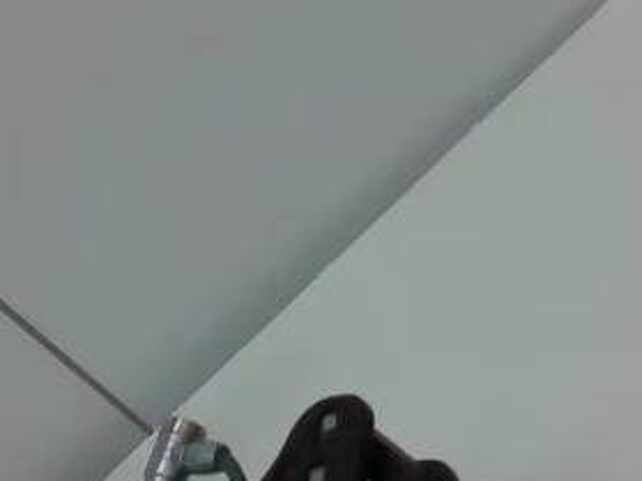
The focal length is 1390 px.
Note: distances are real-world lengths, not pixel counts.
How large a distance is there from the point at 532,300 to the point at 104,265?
0.22 meters

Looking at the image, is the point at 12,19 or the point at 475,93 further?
the point at 475,93

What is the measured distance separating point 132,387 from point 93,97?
15.9 centimetres

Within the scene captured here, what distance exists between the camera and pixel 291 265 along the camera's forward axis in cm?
73.8

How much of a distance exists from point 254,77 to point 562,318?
8.11 inches

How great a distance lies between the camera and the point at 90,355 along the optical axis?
71.2 cm

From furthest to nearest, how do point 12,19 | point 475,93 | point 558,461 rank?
point 475,93 → point 12,19 → point 558,461

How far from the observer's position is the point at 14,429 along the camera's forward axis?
0.71 metres

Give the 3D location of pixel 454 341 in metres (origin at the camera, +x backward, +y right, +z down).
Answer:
(-0.619, 0.060, 0.045)

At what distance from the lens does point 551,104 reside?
2.316 feet

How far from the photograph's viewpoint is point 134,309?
71.2 cm

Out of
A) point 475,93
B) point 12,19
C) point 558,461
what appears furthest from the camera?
point 475,93

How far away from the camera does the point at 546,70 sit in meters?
0.72

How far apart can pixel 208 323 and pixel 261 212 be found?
65mm

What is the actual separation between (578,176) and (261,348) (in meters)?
0.18

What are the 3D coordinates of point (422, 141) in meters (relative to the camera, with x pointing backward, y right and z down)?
(-0.743, 0.054, -0.053)

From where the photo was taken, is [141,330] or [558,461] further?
[141,330]

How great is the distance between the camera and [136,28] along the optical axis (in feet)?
2.16

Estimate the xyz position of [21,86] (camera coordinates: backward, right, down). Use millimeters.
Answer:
(-646, -138, -71)

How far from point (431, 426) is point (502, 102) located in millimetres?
218

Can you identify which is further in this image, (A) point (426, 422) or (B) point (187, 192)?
(B) point (187, 192)

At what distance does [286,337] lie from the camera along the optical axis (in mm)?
701

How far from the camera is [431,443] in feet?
1.91
